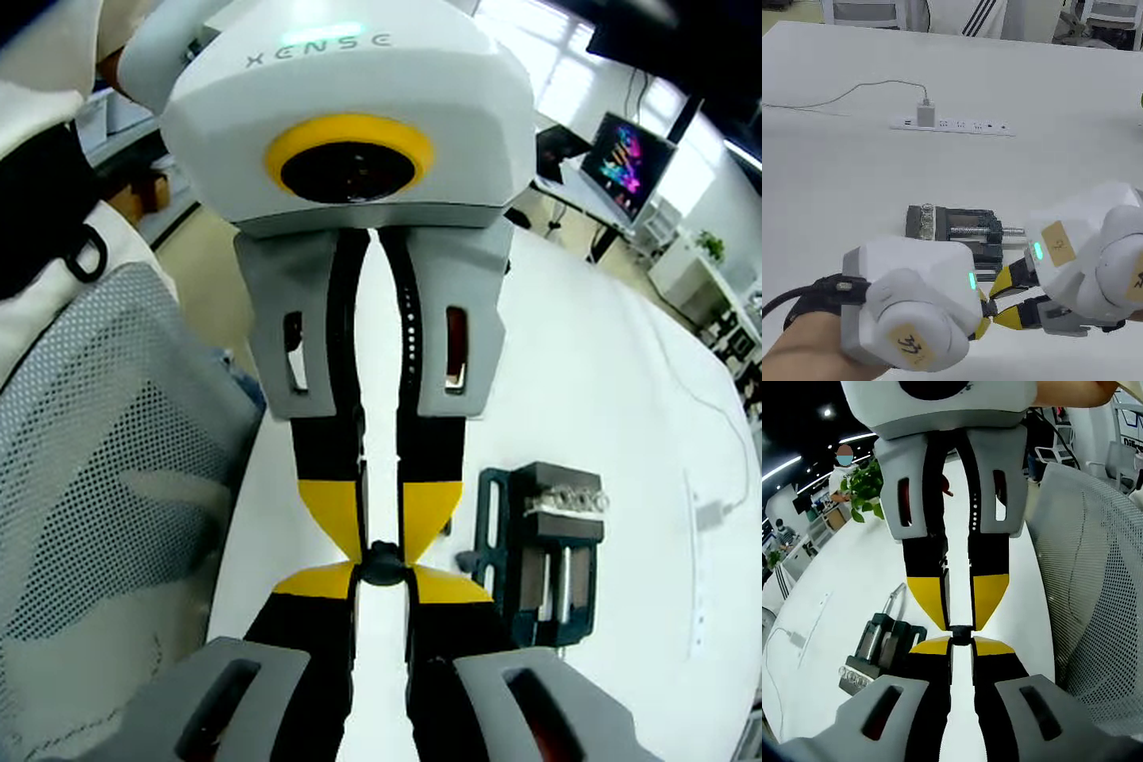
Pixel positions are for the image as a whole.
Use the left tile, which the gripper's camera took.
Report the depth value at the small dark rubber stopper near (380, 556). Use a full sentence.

The photo places the small dark rubber stopper near (380, 556) at a depth of 4.5 inches.

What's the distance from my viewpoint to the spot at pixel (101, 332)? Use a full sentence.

The distance between the lens and the spot at pixel (101, 332) is 5.1 inches.

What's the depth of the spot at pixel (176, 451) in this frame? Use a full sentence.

The camera's distance to the spot at pixel (176, 451) comes out to 7.8 inches.

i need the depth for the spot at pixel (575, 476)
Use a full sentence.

The spot at pixel (575, 476) sits 9.5 inches from the camera.

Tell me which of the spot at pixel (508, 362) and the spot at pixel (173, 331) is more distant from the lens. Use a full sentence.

When the spot at pixel (508, 362) and the spot at pixel (173, 331) are compared by camera distance, the farther is the spot at pixel (508, 362).

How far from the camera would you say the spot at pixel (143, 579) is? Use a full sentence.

The camera is separated from the spot at pixel (143, 579) by 6.1 inches.

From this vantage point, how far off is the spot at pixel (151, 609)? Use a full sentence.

Judging by eye, the spot at pixel (151, 609) is 5.9 inches from the camera.

